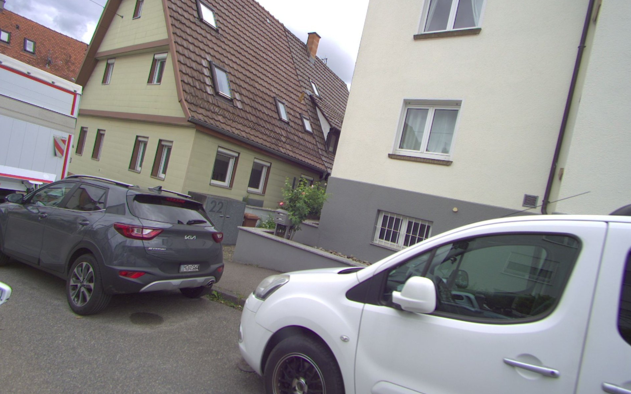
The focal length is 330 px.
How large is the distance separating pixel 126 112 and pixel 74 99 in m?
3.94

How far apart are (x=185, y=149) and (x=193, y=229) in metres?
5.94

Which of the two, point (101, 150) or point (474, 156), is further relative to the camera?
point (101, 150)

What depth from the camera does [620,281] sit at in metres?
1.55

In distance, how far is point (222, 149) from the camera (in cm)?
1008

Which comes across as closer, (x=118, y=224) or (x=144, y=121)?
(x=118, y=224)

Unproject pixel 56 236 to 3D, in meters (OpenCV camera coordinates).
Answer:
(-3.17, 0.46, 4.00)

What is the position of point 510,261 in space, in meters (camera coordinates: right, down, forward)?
(1.07, 0.34, 1.78)

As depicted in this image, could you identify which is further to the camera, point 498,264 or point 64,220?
point 64,220

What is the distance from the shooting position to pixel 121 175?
11469 millimetres

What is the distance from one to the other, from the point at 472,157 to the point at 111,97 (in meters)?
12.8

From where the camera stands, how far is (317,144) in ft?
49.2

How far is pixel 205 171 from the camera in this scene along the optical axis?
9.65 metres

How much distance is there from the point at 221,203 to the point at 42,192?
427 centimetres

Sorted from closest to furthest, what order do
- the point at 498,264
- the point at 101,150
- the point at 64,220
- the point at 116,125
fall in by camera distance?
the point at 498,264, the point at 64,220, the point at 116,125, the point at 101,150

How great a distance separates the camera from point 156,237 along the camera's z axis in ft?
12.3

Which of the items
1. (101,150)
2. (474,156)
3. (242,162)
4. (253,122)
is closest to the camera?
(474,156)

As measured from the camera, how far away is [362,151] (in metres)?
8.50

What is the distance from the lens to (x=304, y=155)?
13.3 m

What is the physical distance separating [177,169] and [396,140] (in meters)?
6.16

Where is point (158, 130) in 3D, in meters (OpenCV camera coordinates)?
(-4.97, -2.01, 10.42)

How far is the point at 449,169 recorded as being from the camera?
285 inches

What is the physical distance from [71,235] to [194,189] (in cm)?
570
